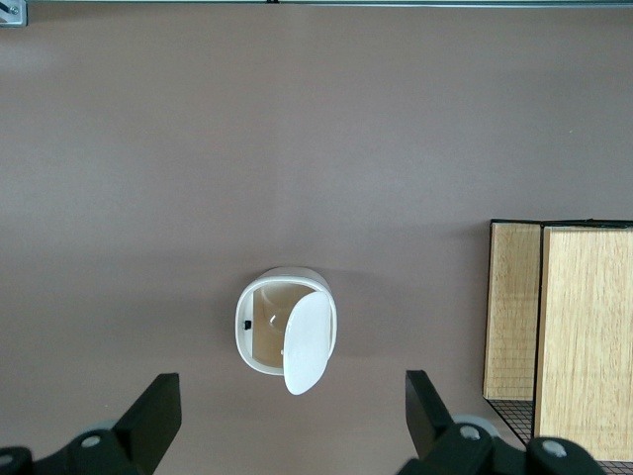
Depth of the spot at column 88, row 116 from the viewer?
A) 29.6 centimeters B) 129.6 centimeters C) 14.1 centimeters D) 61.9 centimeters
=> D) 61.9 centimeters
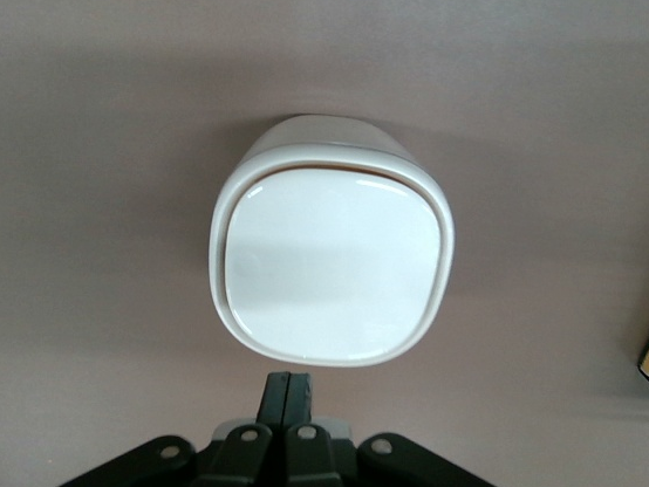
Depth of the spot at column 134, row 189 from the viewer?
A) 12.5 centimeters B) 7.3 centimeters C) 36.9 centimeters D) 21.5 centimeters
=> C) 36.9 centimeters
